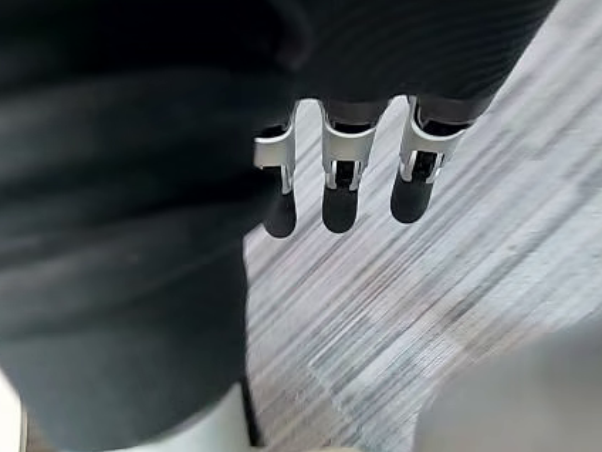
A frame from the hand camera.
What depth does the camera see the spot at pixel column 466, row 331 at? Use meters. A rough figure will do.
Around 0.53 m.

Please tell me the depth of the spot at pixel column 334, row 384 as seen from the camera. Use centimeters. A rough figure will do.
The spot at pixel column 334, row 384 sits about 59 cm away.

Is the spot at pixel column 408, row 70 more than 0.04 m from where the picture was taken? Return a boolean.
true

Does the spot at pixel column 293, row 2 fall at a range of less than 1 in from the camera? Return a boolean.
false

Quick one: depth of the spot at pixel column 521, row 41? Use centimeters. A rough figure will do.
About 8 cm from the camera.

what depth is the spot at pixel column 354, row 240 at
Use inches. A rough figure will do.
Estimated at 25 in.

